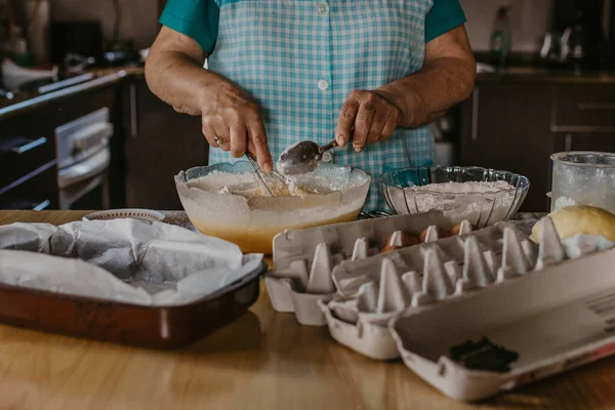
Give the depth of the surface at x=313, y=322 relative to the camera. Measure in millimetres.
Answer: Looks like 1336 mm.
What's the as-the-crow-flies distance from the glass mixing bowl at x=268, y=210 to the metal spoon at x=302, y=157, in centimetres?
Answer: Around 12.5 cm, point to point.
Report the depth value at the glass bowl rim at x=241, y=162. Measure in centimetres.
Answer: Looks like 171.9 cm.
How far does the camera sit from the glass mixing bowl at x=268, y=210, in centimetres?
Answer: Depth: 151.4 cm.
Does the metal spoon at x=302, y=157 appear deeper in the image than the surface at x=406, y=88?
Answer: No.
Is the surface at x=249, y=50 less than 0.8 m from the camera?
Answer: No.
